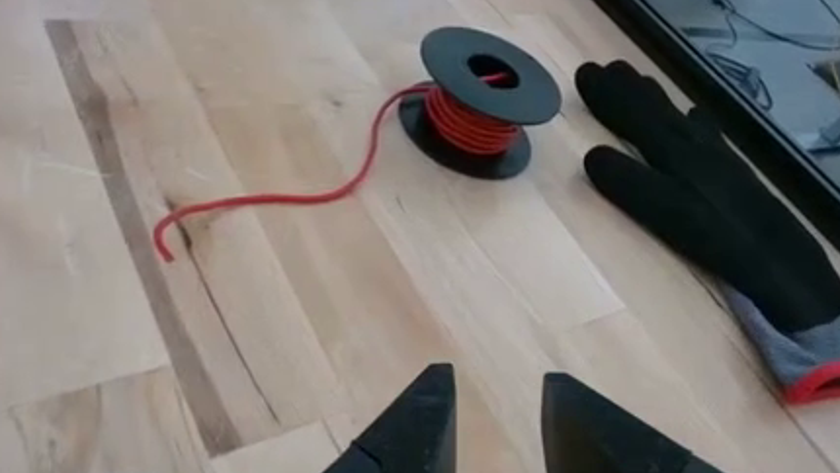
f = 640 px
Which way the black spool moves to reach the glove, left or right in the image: right.
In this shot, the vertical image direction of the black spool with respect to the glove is up.
